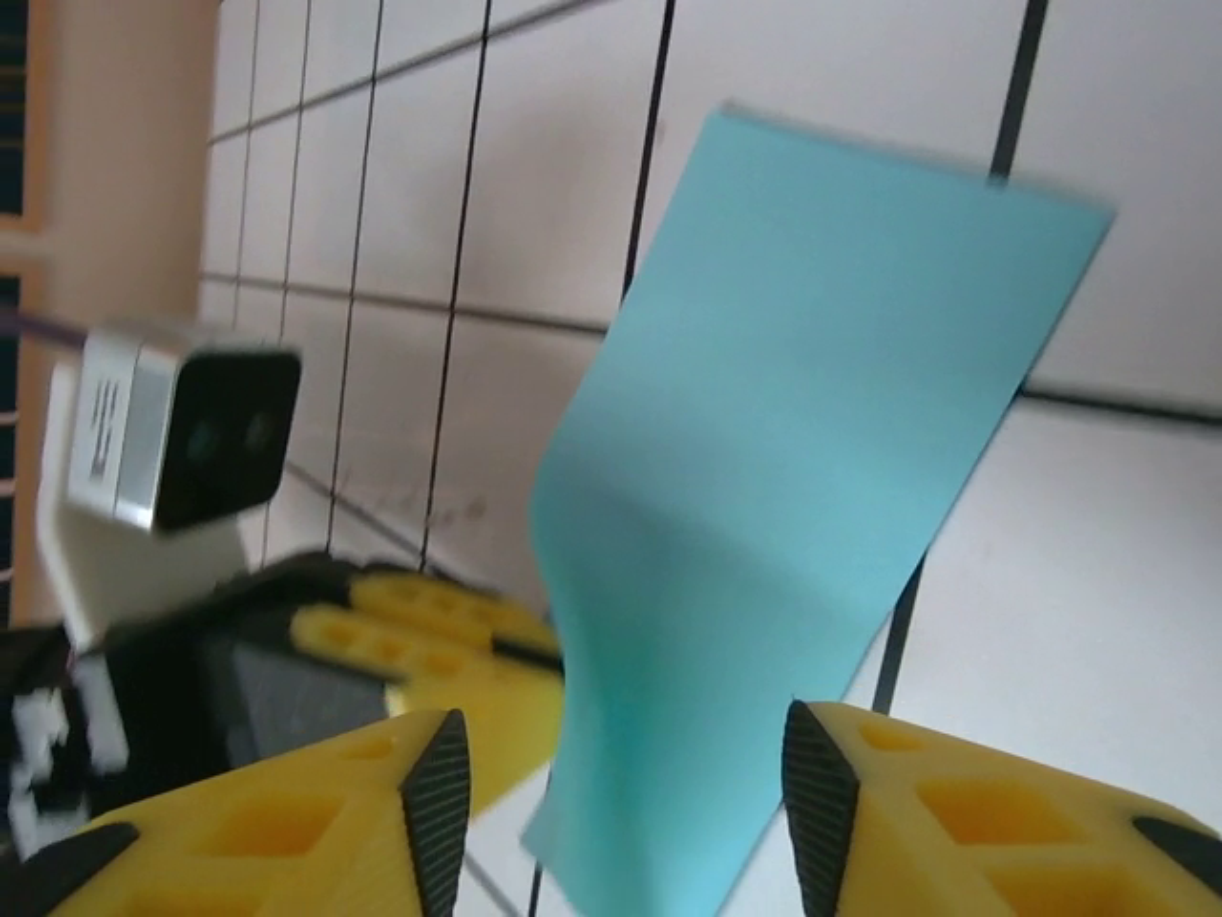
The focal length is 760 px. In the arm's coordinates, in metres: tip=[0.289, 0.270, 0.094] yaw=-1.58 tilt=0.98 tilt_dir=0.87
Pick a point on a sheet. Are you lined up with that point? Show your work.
Sheet: pixel (804, 478)
Where the gripper would land if lowered straight down: (944, 663)
Error right in the image ≈ -0.029 m
Error up in the image ≈ 0.039 m
Image right, in the arm's axes = (cos(yaw), sin(yaw)) = (cos(-1.58), sin(-1.58)) = (-0.009, -1.000)
Image up, in the arm's axes = (-sin(yaw), cos(yaw)) = (1.000, -0.009)
Move = error right × image right + error up × image up = -0.029 × (-0.009, -1.000) + 0.039 × (1.000, -0.009) = (0.039, 0.029) m
Target = tip + move = (0.289, 0.270) + (0.039, 0.029) = (0.328, 0.299) m
Distance to move = √(0.039² + 0.029²) = 0.049 m
Lined up (within 0.02 m)? 0.049 ≥ 0.02, so no
